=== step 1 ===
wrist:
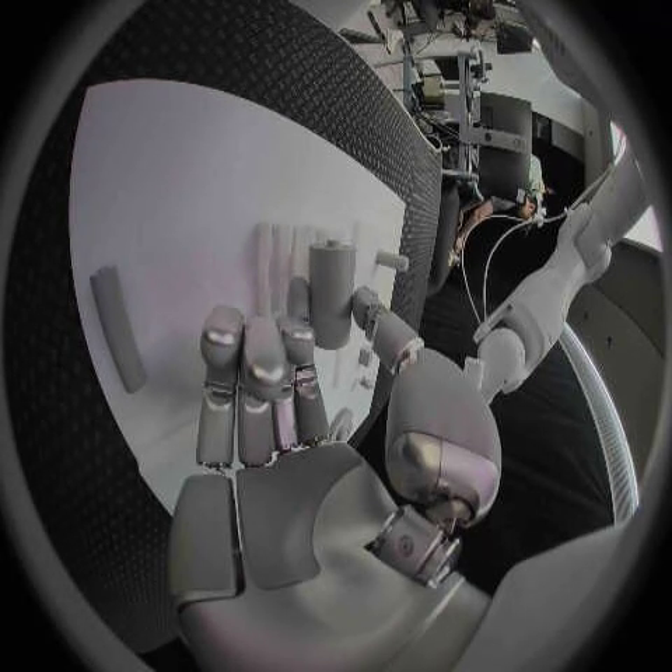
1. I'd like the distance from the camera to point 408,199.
~32.2 cm
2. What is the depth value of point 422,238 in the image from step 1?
~46.2 cm
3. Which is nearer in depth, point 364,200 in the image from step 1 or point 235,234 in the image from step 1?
point 235,234 in the image from step 1
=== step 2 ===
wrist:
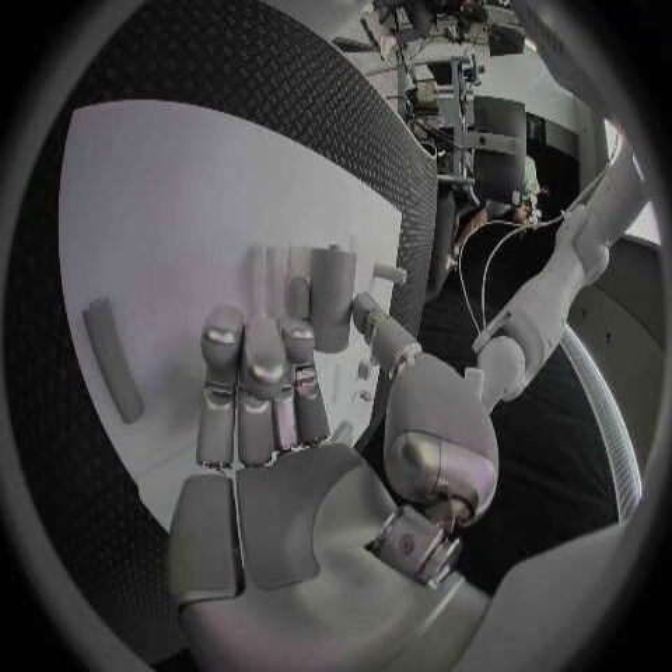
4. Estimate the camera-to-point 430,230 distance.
~54.4 cm
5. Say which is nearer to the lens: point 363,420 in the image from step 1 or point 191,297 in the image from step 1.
point 191,297 in the image from step 1
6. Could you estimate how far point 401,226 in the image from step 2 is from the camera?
~33.1 cm
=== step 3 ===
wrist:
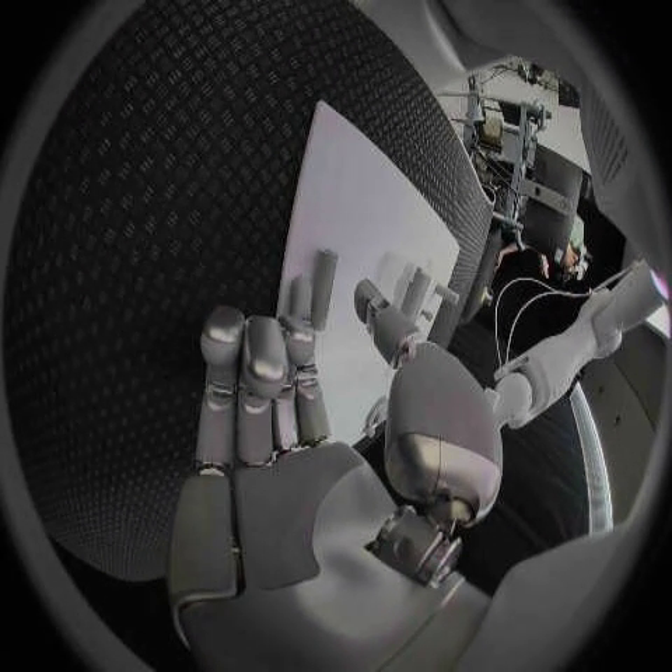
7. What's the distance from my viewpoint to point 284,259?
~12.6 cm
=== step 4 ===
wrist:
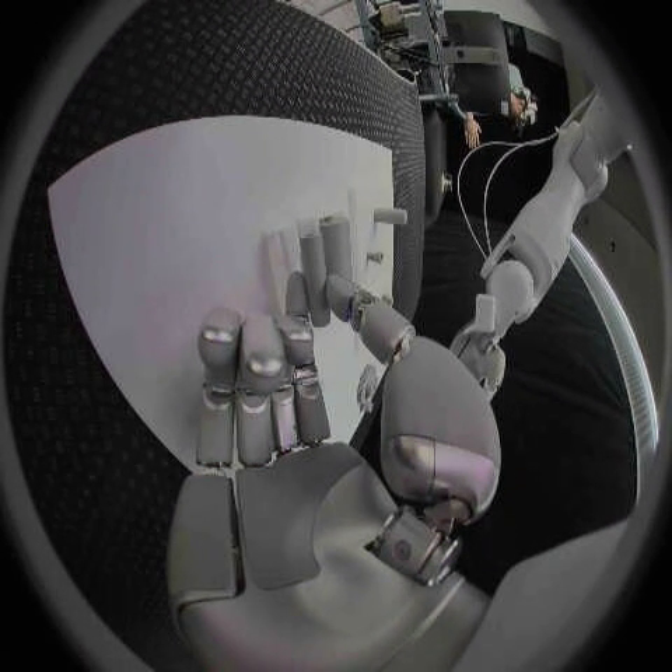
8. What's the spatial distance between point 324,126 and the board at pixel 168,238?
~15.9 cm
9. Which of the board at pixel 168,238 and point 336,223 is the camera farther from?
point 336,223
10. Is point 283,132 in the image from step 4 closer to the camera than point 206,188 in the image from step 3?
no
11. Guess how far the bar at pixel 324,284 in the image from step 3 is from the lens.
~14.0 cm
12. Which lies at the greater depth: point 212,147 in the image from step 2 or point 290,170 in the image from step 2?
point 290,170 in the image from step 2
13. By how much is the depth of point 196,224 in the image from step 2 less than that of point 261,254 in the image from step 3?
2.8 cm
